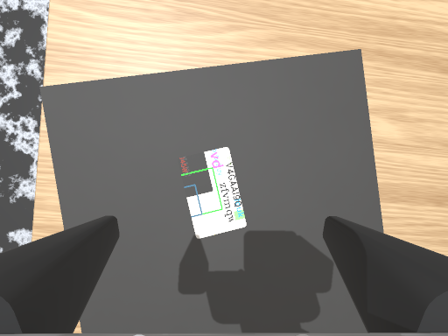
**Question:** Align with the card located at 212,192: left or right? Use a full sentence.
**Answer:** With respect to the fingers, the card located at 212,192 is located on the left.

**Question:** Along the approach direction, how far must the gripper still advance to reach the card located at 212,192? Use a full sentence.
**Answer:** Moving straight along its axis, the tool tip reaches the level of the card located at 212,192 after 0.133 m.

